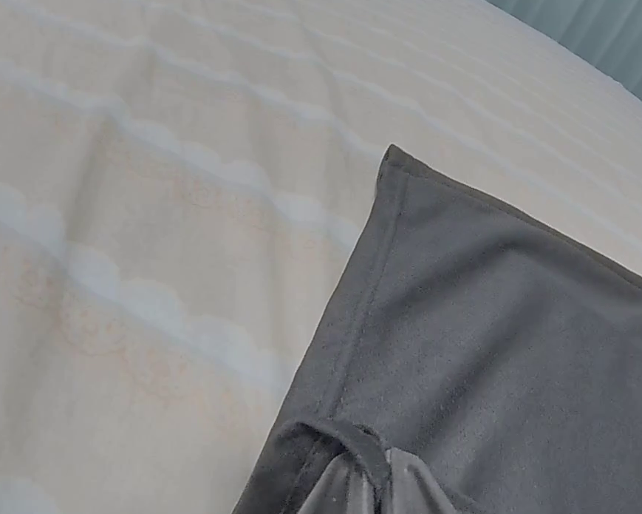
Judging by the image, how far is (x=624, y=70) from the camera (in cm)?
110.9

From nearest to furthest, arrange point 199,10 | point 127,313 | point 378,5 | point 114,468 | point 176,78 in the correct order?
point 114,468
point 127,313
point 176,78
point 199,10
point 378,5

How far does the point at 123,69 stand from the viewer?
0.217 meters

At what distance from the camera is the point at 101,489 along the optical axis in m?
0.093

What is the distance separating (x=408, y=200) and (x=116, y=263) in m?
0.141

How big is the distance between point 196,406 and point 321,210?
10.4 cm

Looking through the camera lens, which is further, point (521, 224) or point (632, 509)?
point (521, 224)

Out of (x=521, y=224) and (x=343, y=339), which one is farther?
(x=521, y=224)

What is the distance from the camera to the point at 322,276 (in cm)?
15.9

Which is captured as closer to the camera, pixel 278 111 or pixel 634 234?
pixel 278 111

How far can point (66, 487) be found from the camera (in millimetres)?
90

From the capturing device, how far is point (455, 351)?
147 millimetres

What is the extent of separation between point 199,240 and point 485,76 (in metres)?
0.397

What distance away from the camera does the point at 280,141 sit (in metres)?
0.208

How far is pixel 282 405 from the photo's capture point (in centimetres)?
12.2

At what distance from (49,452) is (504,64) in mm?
600

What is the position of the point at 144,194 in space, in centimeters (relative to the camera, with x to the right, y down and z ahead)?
(-7.7, -2.7, 16.2)

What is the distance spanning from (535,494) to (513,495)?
0.010 m

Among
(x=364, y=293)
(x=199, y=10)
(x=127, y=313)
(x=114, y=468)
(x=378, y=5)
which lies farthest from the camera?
(x=378, y=5)

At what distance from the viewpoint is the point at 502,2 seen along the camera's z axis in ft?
3.867

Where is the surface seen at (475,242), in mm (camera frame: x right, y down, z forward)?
(80, -8, 190)

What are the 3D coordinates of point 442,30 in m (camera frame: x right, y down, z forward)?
(0.164, -0.326, 0.482)

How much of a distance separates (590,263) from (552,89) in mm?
412
